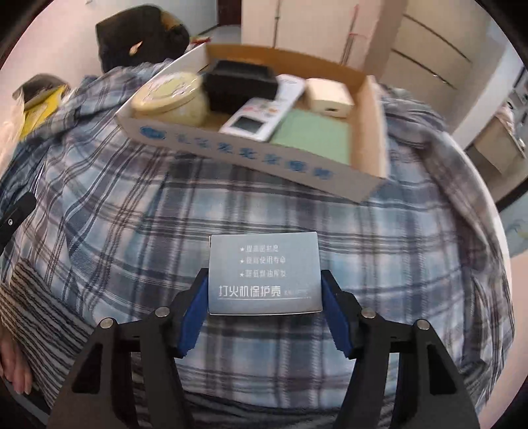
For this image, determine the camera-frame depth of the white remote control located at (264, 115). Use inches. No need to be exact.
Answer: About 7 inches.
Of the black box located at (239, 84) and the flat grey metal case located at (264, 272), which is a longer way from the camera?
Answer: The black box.
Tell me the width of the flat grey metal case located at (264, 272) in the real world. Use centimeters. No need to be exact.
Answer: About 6 centimeters.
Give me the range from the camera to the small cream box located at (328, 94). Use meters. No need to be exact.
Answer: About 0.18 meters.
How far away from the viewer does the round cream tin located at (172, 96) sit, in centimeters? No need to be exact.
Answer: About 13 centimeters.
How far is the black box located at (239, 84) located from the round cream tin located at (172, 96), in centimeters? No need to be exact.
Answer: About 6 centimeters.
